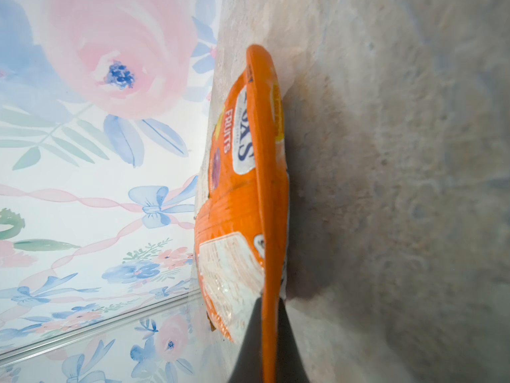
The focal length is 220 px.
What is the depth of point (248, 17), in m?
0.14
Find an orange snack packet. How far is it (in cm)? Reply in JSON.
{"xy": [243, 214], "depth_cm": 8.7}
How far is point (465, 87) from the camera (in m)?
0.05
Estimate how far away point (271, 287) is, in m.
0.07
